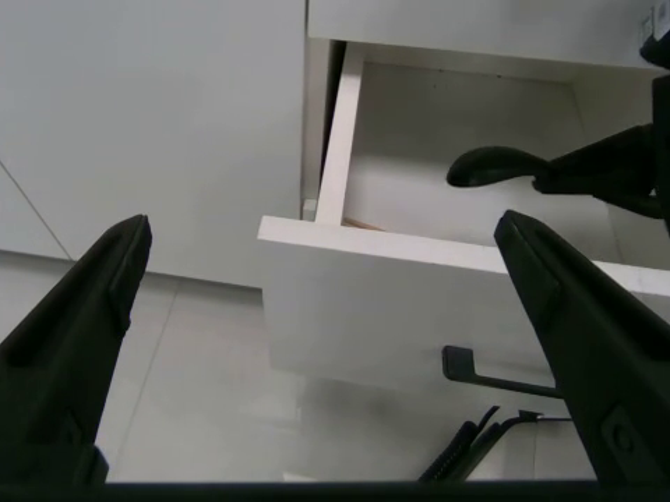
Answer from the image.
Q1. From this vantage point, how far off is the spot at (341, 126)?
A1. Estimated at 38.5 cm.

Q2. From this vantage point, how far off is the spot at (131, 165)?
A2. Estimated at 49.0 cm.

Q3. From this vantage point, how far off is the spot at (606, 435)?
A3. Estimated at 9.0 cm.

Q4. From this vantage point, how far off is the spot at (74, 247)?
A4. Estimated at 62.9 cm.

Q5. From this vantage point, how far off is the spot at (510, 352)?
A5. Estimated at 30.6 cm.

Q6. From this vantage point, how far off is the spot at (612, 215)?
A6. Estimated at 51.1 cm.

